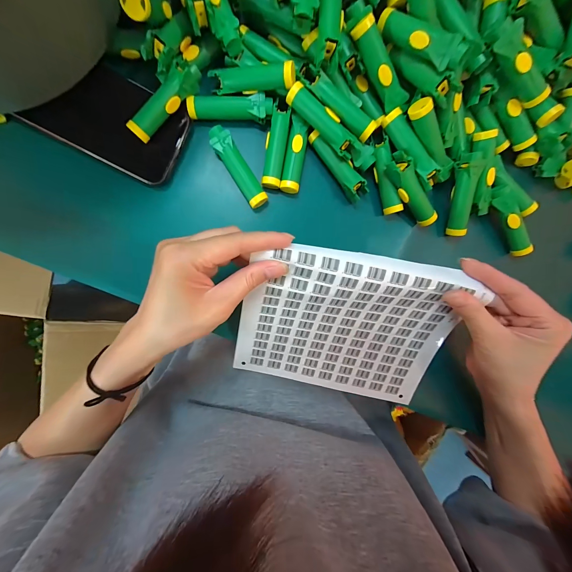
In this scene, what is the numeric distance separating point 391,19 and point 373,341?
290 millimetres

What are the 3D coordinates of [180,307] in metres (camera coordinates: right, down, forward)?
(-0.074, 0.015, 0.178)

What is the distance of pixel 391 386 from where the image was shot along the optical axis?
291 mm

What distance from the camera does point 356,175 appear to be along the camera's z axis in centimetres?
25.4

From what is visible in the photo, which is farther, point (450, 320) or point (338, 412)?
point (338, 412)

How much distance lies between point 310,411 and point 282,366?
7.5 cm

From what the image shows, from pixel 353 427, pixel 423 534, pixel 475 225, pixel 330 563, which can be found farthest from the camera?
pixel 353 427

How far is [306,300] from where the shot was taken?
0.758 feet

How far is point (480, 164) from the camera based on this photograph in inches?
9.74

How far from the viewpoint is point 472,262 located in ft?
0.701

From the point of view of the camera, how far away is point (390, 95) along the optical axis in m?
0.239

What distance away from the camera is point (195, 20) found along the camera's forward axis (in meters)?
0.208

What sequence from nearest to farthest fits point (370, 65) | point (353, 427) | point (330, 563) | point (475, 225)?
point (330, 563) < point (370, 65) < point (475, 225) < point (353, 427)

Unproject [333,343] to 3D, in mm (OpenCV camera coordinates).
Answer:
(51, 61, 269)

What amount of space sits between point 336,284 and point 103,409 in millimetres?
247

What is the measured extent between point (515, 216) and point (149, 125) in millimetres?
373

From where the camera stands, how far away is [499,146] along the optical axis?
27.1 cm

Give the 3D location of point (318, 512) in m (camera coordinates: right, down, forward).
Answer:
(0.025, 0.177, 0.198)

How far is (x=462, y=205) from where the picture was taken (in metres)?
0.264

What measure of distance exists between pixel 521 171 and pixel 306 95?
0.264 m

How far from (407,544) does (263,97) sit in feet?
1.256
